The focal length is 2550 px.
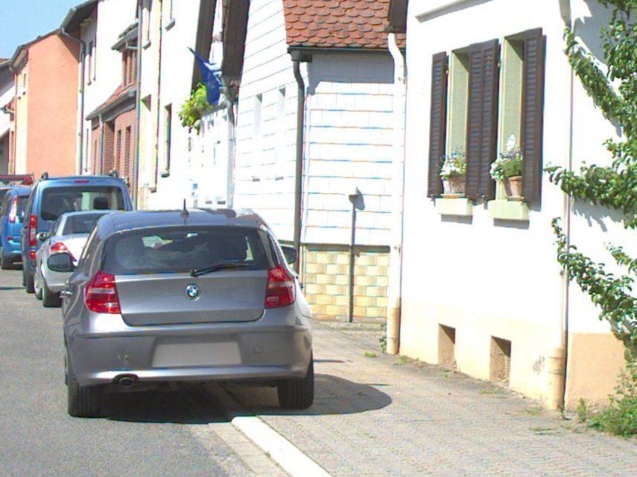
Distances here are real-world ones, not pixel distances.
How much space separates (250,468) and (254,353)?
127 inches

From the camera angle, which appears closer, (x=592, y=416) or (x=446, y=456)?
(x=446, y=456)

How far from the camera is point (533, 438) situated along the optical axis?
15467 millimetres

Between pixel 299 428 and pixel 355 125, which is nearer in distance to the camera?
pixel 299 428

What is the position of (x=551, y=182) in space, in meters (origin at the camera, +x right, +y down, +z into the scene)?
(1.75, -0.41, 19.13)

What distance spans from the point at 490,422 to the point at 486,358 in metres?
4.64

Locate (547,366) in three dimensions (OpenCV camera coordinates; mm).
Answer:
(1701, 944, 18902)

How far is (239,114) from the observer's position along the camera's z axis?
138 feet

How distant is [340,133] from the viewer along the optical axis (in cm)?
3074

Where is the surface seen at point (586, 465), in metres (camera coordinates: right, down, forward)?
(1.47, 1.24, 13.96)

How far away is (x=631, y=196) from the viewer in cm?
1763

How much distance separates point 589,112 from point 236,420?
10.8 ft

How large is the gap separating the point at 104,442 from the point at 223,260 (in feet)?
7.19

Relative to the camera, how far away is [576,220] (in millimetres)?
16969

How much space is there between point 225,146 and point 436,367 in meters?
23.9

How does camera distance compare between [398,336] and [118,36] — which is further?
[118,36]

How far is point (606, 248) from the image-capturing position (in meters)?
17.7

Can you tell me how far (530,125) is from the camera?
20295mm

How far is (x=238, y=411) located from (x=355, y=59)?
1364 cm

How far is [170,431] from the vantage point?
16.0 metres

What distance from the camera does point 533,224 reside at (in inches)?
778

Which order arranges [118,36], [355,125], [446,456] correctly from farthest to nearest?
[118,36]
[355,125]
[446,456]

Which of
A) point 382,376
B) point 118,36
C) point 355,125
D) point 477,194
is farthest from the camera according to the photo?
point 118,36
